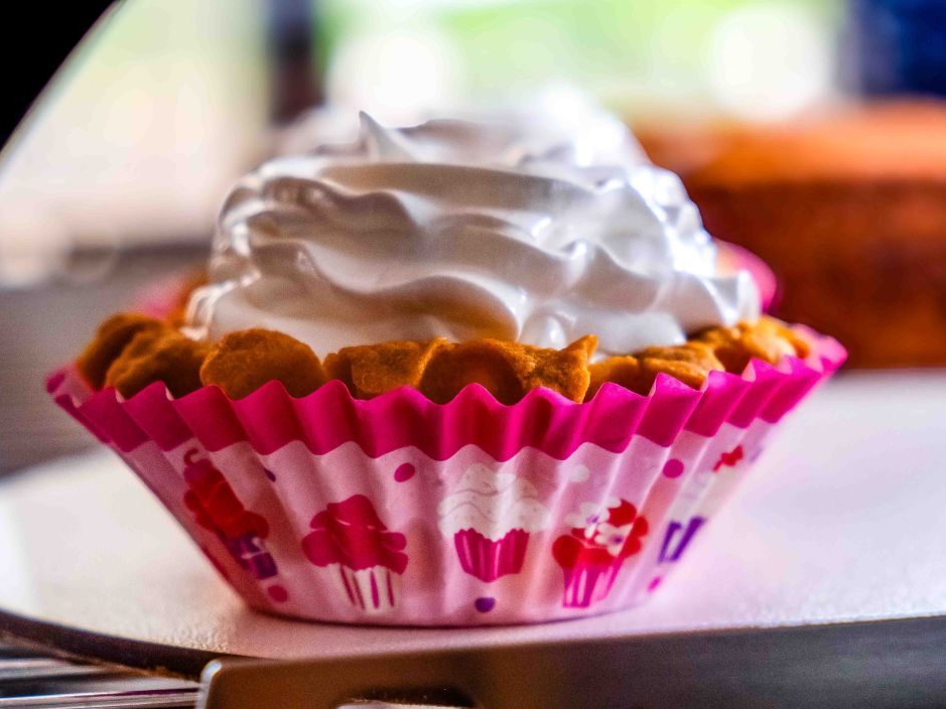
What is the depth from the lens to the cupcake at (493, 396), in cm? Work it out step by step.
Edges: (668, 171), (242, 601)
Actual span parallel to the image plane ≈ 6.1 cm
Span in pixels = √((668 - 242)² + (601 - 171)²) = 605 px
Focal length ≈ 3410 px
Distance = focal length · actual span / span in pixels = 3410 · 6.1 / 605 = 34.4 cm
